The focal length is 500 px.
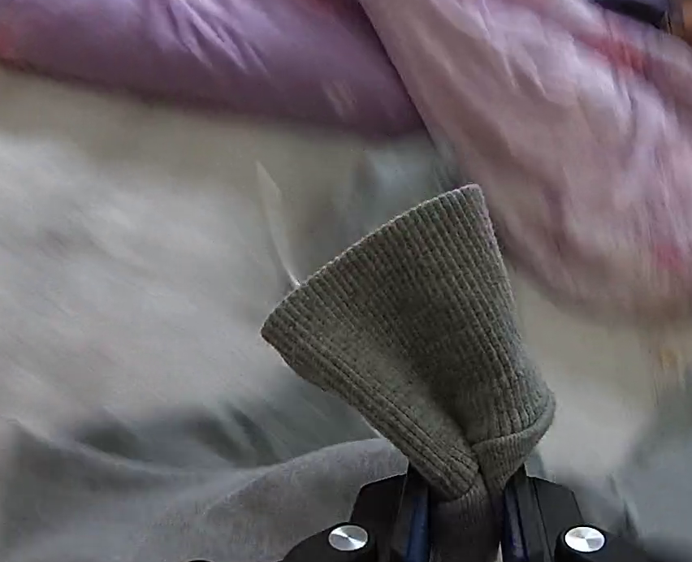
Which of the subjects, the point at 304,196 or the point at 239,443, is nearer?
the point at 239,443

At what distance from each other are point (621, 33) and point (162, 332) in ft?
2.620

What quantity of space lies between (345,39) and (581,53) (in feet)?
1.063

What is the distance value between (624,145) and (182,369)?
0.535 meters

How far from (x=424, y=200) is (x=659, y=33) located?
6.042 feet

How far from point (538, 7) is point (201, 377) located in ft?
2.646

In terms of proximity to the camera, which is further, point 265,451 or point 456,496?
point 265,451

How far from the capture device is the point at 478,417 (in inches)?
3.70

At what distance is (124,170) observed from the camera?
0.452 metres

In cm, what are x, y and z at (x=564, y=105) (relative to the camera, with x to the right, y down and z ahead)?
(24.6, -21.1, 51.9)

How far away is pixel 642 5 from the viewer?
4.914 ft

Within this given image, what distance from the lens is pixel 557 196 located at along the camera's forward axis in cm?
49.8

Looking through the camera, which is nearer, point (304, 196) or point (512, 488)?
point (512, 488)

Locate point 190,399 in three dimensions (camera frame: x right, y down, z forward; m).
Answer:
(-0.114, 0.080, 0.337)

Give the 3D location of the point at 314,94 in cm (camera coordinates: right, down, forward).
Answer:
(-4.3, -20.9, 53.8)

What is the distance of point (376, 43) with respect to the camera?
0.565m

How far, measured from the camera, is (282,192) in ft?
1.594

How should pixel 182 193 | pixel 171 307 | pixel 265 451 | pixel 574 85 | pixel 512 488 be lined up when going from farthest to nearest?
pixel 574 85 → pixel 182 193 → pixel 171 307 → pixel 265 451 → pixel 512 488

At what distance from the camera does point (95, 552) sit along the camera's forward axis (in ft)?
0.831

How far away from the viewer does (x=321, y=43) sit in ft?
1.789

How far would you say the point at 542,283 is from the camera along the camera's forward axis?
502mm

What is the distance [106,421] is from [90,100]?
1.249 feet

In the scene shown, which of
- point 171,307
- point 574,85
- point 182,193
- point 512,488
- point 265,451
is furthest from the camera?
point 574,85
